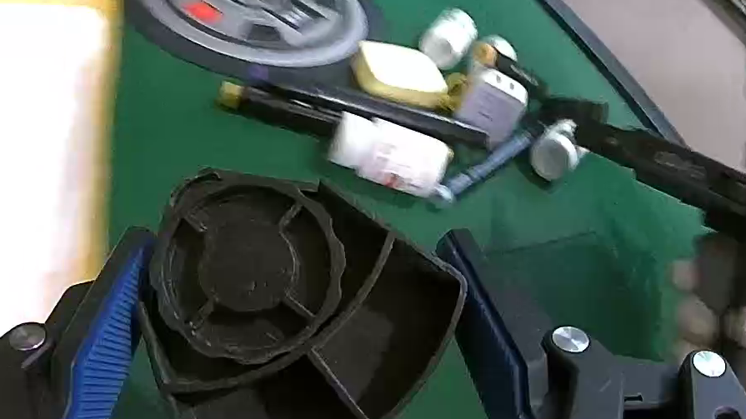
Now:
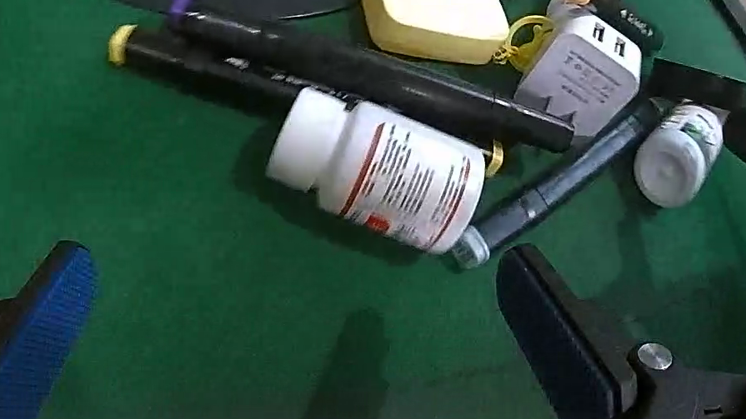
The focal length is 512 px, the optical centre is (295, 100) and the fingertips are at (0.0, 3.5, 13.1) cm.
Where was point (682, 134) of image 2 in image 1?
[559, 135]
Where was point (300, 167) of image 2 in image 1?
[348, 155]
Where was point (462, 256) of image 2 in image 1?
[437, 201]
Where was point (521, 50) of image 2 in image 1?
[452, 98]
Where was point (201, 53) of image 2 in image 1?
[278, 99]
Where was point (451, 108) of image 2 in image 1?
[420, 126]
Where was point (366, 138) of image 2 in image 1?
[383, 136]
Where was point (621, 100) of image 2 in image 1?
[516, 119]
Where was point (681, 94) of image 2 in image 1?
[557, 115]
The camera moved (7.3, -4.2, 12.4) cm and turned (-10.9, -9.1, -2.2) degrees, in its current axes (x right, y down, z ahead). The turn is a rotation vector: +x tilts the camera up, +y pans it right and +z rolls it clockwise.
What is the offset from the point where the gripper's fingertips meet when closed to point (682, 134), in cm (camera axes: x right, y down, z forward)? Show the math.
Match in image 1: (559, 135)
Lens distortion: significant, but it mostly cancels in the depth
With the camera's turn undone = (559, 135) rotated by (10.9, 9.1, 2.2) degrees = (674, 49)
Parallax in y = 49 − 134 = -85 px
Pixels from centre = 49 − 100 = -51 px
Depth = (focal length × move down − pixels from centre × move ahead) / parallax = (512 × (-4.2) − (-51) × 12.4) / (-85) = (-2150.4 − (-632.4)) / (-85) = -1518 / (-85) = 17.9 cm
Right of the camera ≈ 17.1 cm
Down from the camera ≈ 1.5 cm
Offset = (right, down, depth) − fingertips = (17.1, 1.5, 17.9) − (0.0, 3.5, 13.1) = (17.1, -2.0, 4.8) cm
Between the fingers? no
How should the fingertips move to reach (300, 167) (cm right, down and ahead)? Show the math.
Match in image 1: (348, 155)
Lens distortion: small
With the camera's turn undone = (348, 155) rotated by (10.9, 9.1, 2.2) degrees = (432, 61)
Parallax in x = 432 − 300 = 132 px
Pixels from centre = 432 − 295 = 137 px
Depth = (focal length × move right − pixels from centre × move ahead) / parallax = (512 × 7.3 − 137 × 12.4) / 132 = (3737.6 − 1698.8) / 132 = 2038.8 / 132 = 15.4 cm
Right of the camera = (x − centre x) × depth / focal length = (300 − 295) × 15.4 / 512 = 0.2 cm
Down from the camera = (y − centre y) × depth / focal length = (167 − 100) × 15.4 / 512 = 2.0 cm
Offset = (right, down, depth) − fingertips = (0.2, 2.0, 15.4) − (0.0, 3.5, 13.1) = (0.2, -1.5, 2.3) cm
Between the fingers? no
